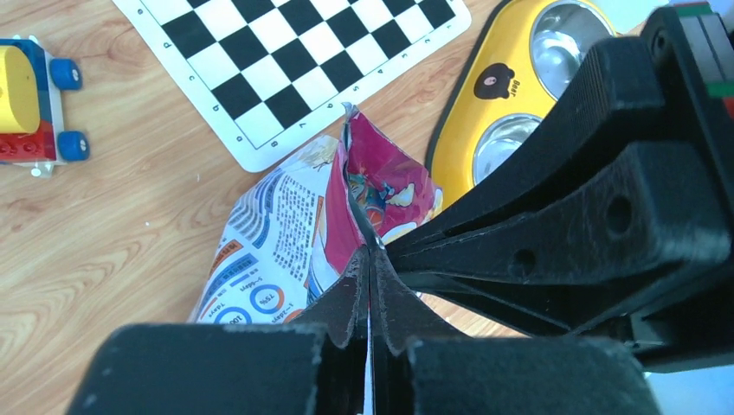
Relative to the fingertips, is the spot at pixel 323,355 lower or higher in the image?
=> lower
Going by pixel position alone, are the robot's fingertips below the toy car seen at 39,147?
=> yes
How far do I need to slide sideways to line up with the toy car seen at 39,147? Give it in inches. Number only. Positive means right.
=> -10.6
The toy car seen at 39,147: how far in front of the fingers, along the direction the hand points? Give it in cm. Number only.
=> 14.6
